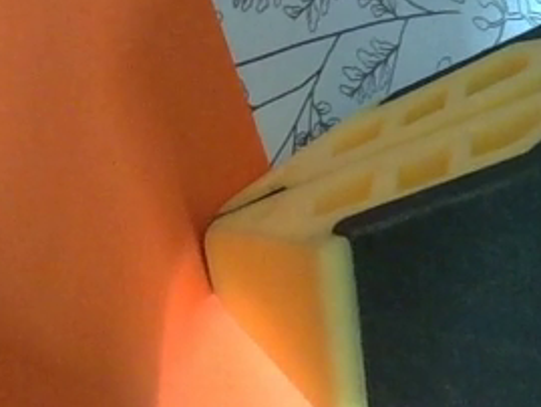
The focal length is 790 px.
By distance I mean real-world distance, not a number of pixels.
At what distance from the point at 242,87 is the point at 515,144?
5.5cm

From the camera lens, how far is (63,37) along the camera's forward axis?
11.0 cm

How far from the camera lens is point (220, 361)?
135 mm

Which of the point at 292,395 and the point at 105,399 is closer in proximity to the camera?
the point at 105,399

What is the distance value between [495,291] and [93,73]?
0.06 metres

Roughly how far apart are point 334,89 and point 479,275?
6.7cm

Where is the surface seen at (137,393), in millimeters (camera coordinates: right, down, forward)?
(-21, 30, 122)

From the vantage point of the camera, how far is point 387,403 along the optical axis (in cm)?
10.6

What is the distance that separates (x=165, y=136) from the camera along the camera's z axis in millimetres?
123

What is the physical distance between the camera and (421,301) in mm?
97

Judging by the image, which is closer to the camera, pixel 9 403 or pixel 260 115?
pixel 9 403

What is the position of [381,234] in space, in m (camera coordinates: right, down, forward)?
(0.013, 0.004, 0.095)

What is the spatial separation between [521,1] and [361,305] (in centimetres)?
12.0

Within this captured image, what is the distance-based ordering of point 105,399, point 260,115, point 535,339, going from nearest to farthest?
point 535,339
point 105,399
point 260,115

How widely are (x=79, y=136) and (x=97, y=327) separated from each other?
2.8 centimetres

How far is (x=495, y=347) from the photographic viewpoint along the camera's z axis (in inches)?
3.80

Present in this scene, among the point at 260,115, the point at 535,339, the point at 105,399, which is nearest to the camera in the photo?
the point at 535,339

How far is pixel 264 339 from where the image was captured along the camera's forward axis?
0.12 meters

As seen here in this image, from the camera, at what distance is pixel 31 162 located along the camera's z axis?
0.352ft

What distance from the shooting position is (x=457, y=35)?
0.17 meters

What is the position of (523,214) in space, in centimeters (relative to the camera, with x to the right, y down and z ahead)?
(2.8, 0.1, 8.8)

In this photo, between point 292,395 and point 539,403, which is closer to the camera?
point 539,403

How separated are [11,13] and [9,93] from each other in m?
0.01
